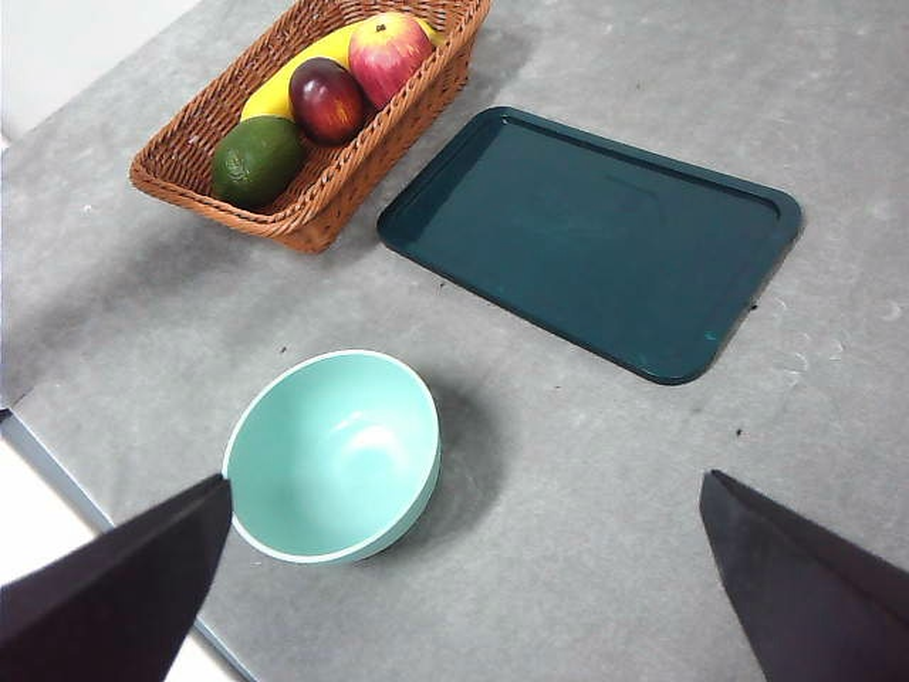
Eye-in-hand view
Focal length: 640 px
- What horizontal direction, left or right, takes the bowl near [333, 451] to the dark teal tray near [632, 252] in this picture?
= right
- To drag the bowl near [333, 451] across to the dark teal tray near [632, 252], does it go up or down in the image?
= up
